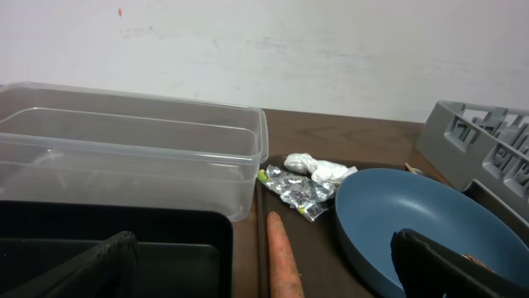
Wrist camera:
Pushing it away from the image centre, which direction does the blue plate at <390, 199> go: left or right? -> right
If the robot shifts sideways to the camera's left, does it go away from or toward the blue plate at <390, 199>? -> away from
